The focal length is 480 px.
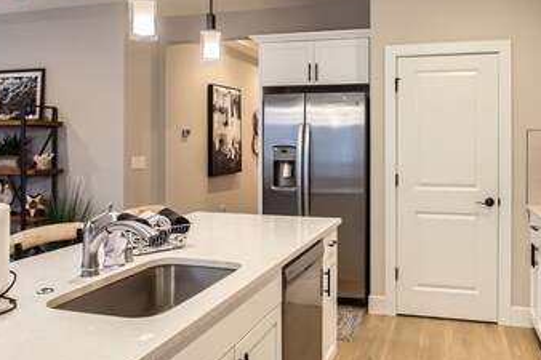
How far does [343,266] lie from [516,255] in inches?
53.5

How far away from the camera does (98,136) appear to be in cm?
495

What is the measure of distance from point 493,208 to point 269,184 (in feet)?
6.16

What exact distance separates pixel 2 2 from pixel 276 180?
10.7 ft

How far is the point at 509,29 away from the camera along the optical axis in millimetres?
3397

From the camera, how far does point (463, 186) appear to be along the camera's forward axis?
3602 millimetres

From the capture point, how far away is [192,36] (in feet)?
16.8

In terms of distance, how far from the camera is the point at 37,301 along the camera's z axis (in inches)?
59.0

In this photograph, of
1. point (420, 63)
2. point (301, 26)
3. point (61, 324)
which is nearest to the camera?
point (61, 324)

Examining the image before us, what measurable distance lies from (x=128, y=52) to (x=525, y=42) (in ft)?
11.9

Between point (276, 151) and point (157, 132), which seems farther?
point (157, 132)

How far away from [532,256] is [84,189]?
410 cm

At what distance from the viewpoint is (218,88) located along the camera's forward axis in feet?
20.1

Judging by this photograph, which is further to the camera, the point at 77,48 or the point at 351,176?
the point at 77,48

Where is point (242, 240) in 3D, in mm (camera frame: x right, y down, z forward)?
(-121, 279, 2308)

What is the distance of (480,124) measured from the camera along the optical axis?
11.6 feet

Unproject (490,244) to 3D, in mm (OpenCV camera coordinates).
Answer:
(1685, 484, 3566)

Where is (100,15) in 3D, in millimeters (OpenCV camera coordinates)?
(-1665, -1643, 4840)

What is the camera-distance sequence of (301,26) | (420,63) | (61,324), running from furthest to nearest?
(301,26) > (420,63) > (61,324)

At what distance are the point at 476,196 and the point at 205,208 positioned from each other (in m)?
3.36

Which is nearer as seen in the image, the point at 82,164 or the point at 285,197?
the point at 285,197

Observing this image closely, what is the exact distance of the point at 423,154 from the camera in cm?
369

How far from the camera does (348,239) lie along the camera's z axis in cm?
403
